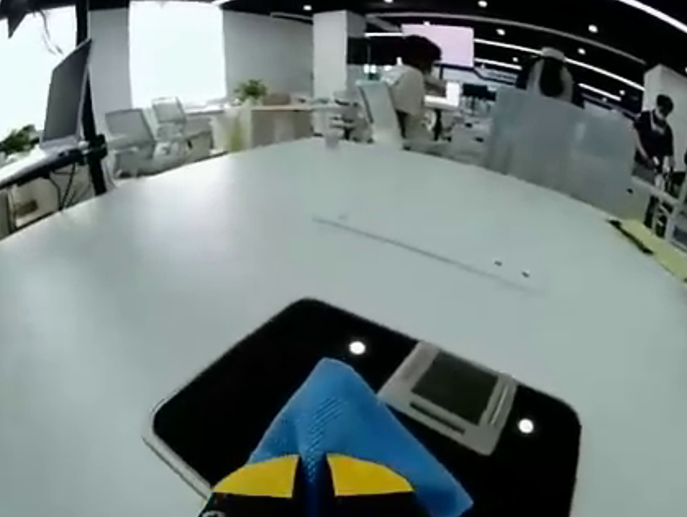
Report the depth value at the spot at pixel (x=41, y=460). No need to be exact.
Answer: Approx. 112 millimetres
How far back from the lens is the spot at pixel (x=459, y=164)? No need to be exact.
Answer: Approx. 872 millimetres
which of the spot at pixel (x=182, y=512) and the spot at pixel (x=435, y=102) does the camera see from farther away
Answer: The spot at pixel (x=435, y=102)
